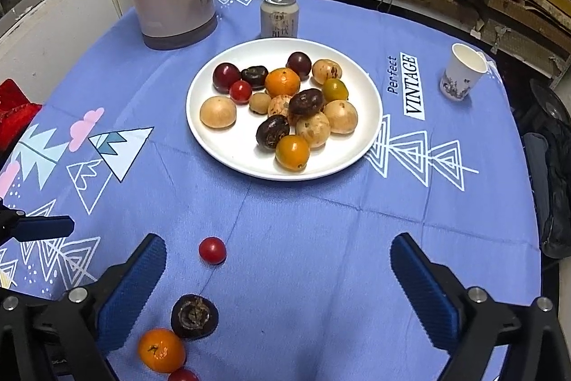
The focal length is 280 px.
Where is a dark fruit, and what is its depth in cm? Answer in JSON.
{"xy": [225, 75], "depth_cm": 36.0}
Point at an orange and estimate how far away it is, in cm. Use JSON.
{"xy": [282, 81], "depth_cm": 35.0}
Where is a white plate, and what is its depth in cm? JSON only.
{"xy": [232, 146], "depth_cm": 33.4}
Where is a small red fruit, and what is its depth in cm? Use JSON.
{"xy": [212, 250], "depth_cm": 25.5}
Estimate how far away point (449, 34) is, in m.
1.10
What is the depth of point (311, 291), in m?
0.25
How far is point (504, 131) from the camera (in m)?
0.37
